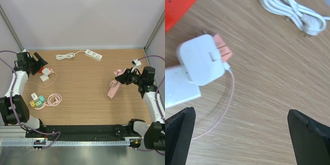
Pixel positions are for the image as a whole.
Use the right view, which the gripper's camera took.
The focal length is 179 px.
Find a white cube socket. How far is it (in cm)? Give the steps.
Position in the image: (174, 87)
Edge pixels: (170, 68), (182, 103)
Apparent size = √((182 - 170)² + (103 - 68)²) = 37 px
True size ≈ 5.3 cm
Distance = focal length · true size / apparent size = 179 · 5.3 / 37 = 25.6 cm
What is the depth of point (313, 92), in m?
0.471
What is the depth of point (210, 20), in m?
0.292
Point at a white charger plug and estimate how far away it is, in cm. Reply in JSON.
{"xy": [201, 61], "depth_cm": 24.9}
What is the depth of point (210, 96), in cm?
31.2
